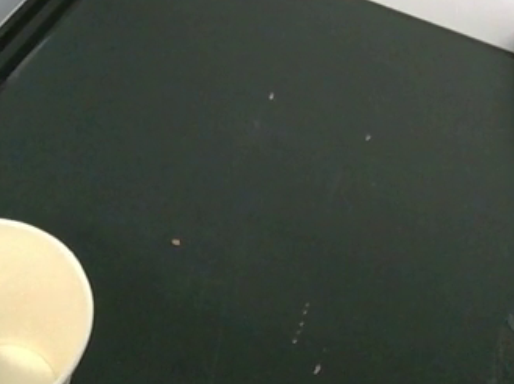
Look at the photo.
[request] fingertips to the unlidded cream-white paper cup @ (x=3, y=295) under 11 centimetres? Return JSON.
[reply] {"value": false}
